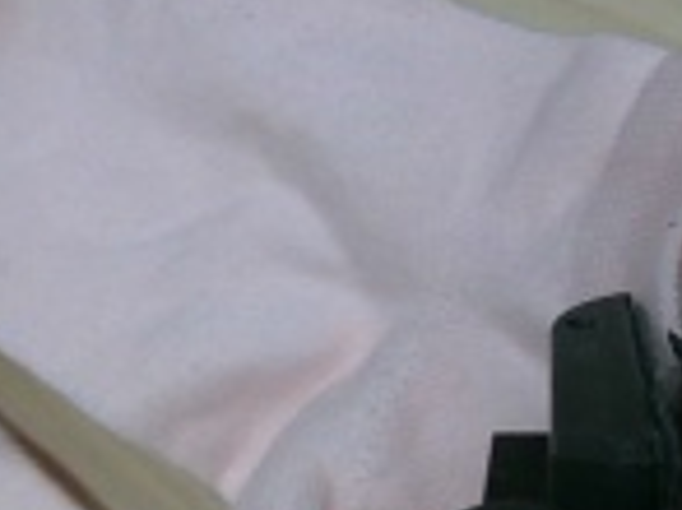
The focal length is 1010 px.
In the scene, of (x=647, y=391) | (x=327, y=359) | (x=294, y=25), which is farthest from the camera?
(x=294, y=25)

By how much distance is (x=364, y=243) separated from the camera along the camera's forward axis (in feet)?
0.50

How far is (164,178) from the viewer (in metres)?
0.17

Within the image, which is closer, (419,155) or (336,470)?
(336,470)

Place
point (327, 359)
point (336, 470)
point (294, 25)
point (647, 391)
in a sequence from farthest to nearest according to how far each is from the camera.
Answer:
point (294, 25) > point (327, 359) > point (336, 470) > point (647, 391)

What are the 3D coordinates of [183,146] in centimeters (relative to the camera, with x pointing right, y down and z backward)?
(-2.4, -1.7, -17.5)

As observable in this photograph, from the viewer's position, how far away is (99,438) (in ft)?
0.58

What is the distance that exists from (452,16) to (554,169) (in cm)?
3.8

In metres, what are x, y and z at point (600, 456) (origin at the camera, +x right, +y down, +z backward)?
(0.020, 0.015, -0.074)

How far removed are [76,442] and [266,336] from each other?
4.4cm

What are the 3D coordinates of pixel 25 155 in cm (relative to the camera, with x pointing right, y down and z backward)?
(-5.0, -1.6, -18.4)

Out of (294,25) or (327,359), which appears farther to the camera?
(294,25)

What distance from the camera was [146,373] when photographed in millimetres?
158

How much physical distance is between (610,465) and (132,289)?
10.9cm

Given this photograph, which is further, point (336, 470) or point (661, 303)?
point (336, 470)

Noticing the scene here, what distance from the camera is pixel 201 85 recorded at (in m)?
0.17

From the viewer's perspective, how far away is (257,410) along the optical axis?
15.1cm

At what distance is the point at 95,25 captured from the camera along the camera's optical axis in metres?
0.18

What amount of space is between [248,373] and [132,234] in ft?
0.12

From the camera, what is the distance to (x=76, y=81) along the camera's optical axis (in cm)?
18.4

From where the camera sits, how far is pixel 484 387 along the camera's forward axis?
0.12 m

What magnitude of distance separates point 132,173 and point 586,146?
8.0 cm
